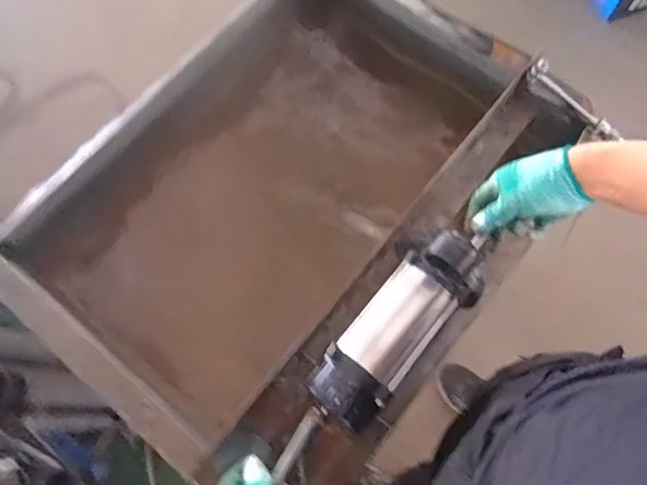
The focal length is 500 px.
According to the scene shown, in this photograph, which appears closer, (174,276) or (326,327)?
(326,327)

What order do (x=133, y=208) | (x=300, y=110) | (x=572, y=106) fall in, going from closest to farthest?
1. (x=572, y=106)
2. (x=133, y=208)
3. (x=300, y=110)

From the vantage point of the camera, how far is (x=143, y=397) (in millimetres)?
645

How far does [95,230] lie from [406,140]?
0.541 meters

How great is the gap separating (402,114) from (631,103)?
1.523 m

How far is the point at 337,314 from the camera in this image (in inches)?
25.79

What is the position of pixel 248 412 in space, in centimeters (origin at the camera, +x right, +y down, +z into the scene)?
(-9.3, 21.1, 61.4)

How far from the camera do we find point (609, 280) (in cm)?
124.0

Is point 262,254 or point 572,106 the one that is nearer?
point 572,106

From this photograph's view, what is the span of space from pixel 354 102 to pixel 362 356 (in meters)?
0.522

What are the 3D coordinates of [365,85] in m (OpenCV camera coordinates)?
(0.076, -0.278, 0.914)

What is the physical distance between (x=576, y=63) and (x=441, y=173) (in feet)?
5.102

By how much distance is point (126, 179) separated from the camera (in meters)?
0.818

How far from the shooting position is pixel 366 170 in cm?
90.4

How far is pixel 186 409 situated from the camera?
0.741 meters

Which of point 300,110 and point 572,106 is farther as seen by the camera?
point 300,110

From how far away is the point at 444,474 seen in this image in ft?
1.538

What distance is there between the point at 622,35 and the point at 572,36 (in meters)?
0.164

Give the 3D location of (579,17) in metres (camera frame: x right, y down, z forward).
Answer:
(0.915, -0.800, 1.818)

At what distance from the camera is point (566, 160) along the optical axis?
0.523m

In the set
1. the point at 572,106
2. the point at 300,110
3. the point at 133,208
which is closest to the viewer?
the point at 572,106

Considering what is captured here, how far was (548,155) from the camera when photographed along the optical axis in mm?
541

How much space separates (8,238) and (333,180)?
0.500m
